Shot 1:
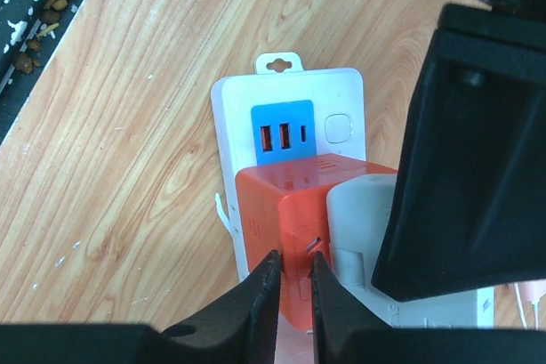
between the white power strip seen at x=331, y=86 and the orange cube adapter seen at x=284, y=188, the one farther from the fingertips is the white power strip.
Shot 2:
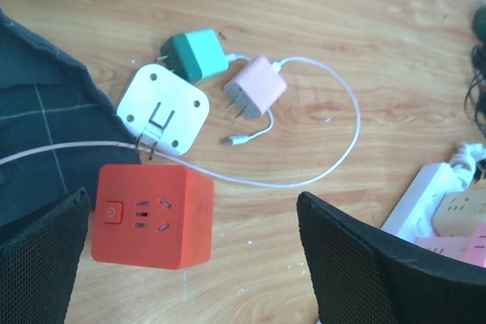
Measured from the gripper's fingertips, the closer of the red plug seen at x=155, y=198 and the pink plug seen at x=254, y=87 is the red plug.
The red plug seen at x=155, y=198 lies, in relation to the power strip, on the left side of it in the image.
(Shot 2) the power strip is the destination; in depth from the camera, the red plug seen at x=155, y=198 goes farther
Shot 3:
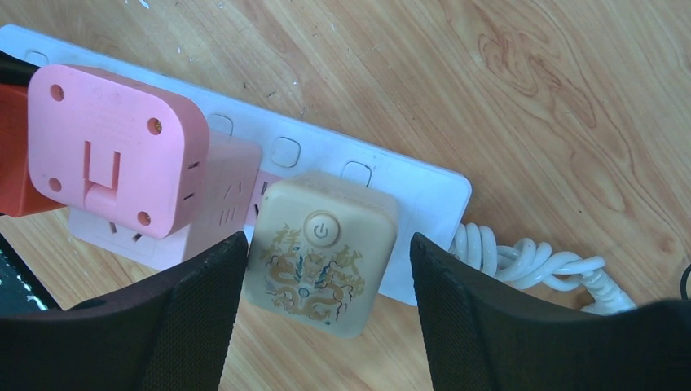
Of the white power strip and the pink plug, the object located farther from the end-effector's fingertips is the pink plug.
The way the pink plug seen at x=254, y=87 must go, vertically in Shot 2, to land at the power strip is down.
